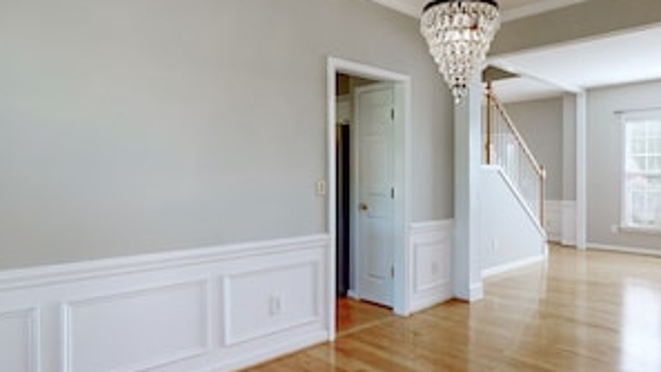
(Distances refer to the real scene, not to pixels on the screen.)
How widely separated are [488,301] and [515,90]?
417cm

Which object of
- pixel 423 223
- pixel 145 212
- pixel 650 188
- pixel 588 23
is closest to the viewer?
pixel 145 212

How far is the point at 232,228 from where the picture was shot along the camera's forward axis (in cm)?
328

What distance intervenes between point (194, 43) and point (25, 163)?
1.13m

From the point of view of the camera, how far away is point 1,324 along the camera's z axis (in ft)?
8.39

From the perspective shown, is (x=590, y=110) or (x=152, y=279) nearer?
(x=152, y=279)

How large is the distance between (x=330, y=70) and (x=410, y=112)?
97 centimetres

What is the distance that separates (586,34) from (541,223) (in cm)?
420

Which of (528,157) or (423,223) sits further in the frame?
(528,157)

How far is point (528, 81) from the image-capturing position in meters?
6.60

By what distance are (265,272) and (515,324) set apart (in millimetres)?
2167

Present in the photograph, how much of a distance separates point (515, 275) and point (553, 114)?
3699 mm

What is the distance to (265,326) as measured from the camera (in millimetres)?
3456

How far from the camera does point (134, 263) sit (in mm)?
2894

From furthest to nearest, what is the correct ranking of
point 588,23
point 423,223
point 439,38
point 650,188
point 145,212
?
point 650,188 → point 423,223 → point 588,23 → point 145,212 → point 439,38

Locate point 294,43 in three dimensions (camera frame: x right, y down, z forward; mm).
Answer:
(-212, -1054, 3509)

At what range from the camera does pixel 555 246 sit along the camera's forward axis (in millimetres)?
7717

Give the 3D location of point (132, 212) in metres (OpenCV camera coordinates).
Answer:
(-1.08, 0.15, 2.89)

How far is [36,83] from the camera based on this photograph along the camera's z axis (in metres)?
2.59

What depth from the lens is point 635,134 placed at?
6827 mm

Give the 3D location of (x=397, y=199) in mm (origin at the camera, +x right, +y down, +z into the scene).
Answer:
(682, 120, 4362)

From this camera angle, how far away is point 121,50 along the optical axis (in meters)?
2.81

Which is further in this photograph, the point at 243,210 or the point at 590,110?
the point at 590,110
